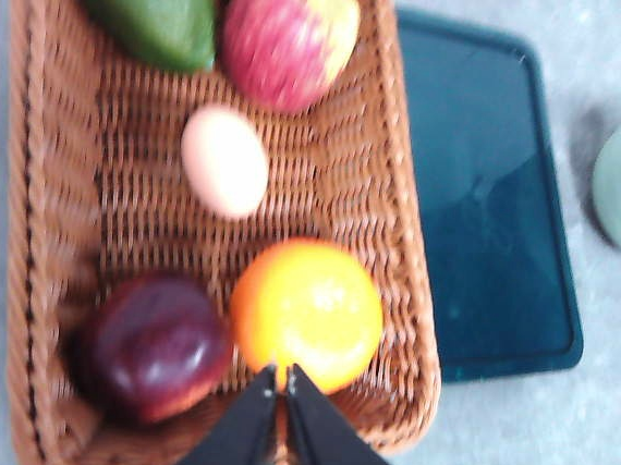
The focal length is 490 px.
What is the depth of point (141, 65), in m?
0.28
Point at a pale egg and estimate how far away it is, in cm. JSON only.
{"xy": [224, 161], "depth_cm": 24.9}
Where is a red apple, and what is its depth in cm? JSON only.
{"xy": [289, 47], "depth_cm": 24.8}
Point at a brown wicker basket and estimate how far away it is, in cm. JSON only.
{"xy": [56, 196], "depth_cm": 21.2}
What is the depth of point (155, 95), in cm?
28.2
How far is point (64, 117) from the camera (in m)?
0.23
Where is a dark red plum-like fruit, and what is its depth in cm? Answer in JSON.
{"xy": [151, 346], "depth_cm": 20.0}
